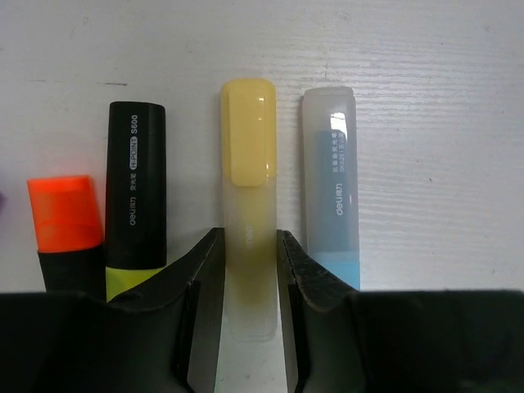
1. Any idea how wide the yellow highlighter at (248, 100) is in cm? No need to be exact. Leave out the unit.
2
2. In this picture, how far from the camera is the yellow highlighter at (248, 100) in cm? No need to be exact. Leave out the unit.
13
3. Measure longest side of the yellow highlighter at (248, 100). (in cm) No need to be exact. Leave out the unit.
12
